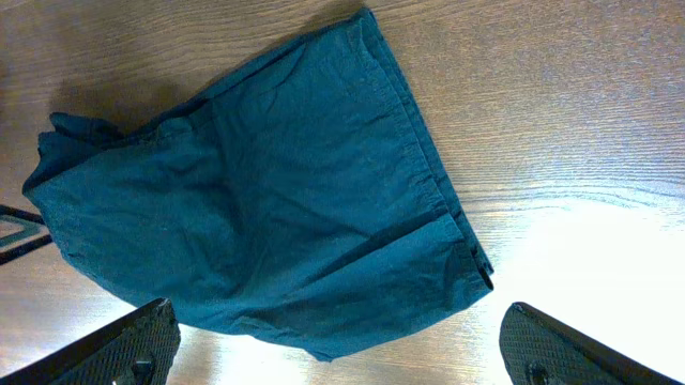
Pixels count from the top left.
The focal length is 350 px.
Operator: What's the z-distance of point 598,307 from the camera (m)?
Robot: Around 0.309m.
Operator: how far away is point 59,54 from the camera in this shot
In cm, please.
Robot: Estimated at 40.0cm.
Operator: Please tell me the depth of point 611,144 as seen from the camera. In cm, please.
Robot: Looks like 27.3cm.
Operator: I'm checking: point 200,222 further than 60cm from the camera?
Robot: nope
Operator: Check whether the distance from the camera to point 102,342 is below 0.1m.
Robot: yep
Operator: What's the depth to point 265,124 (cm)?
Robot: 34.6cm or so.
